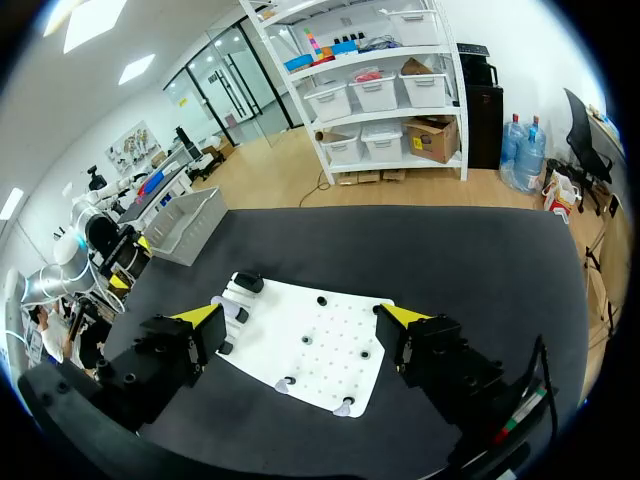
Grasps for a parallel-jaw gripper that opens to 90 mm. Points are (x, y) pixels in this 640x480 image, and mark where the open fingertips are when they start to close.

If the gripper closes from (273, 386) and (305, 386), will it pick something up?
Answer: Yes

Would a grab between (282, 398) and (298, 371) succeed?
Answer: Yes

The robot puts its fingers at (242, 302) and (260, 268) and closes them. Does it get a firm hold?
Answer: Yes

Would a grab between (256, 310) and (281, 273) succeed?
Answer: No

